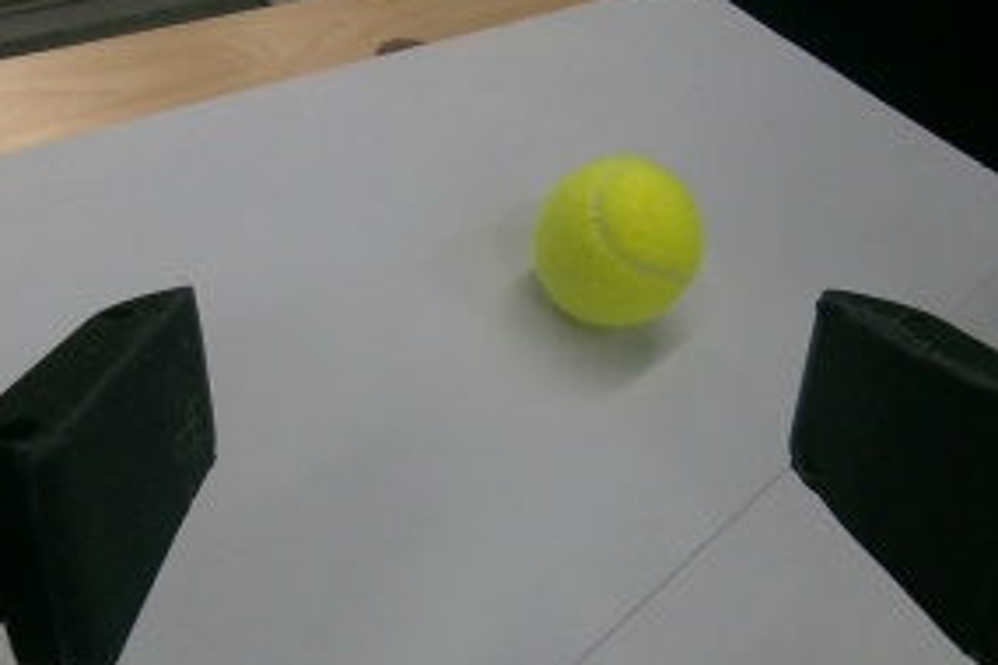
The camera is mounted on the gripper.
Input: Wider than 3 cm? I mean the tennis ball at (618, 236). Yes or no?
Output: Yes.
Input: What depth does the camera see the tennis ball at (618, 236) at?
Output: 27.6 cm.
